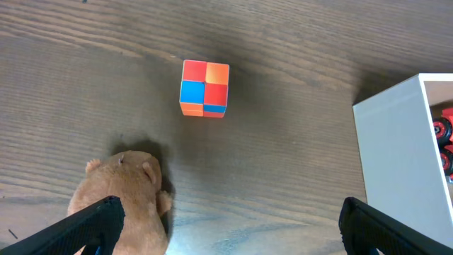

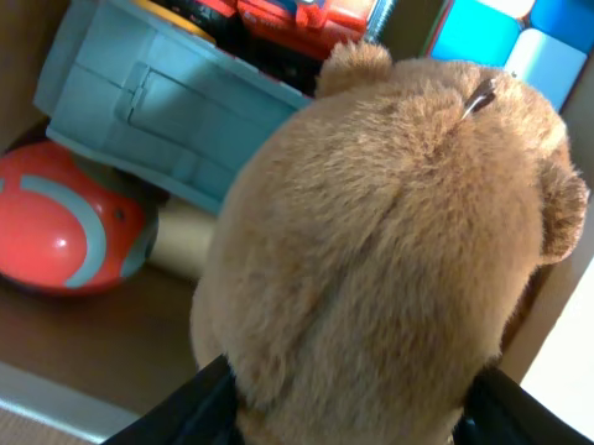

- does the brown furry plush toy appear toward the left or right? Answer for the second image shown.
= right
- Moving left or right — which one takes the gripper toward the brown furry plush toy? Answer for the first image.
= left
